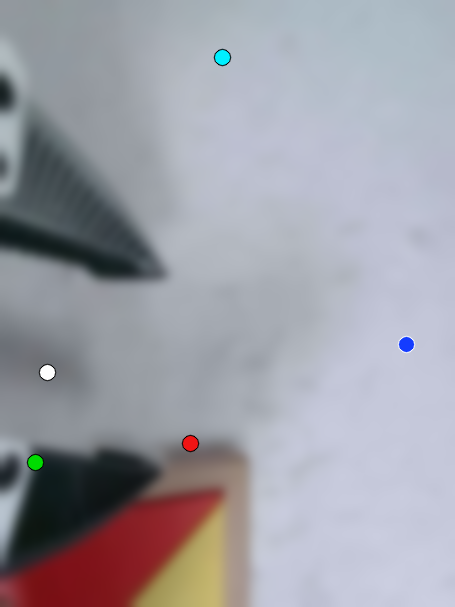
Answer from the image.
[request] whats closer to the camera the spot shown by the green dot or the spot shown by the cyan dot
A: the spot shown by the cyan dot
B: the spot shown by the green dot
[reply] B
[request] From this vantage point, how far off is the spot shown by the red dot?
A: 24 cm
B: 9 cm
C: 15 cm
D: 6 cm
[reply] C
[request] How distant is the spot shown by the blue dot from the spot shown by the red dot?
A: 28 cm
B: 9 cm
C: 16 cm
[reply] B
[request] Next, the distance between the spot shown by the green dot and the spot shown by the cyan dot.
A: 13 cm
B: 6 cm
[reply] A
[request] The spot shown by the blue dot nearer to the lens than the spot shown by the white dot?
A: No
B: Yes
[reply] A
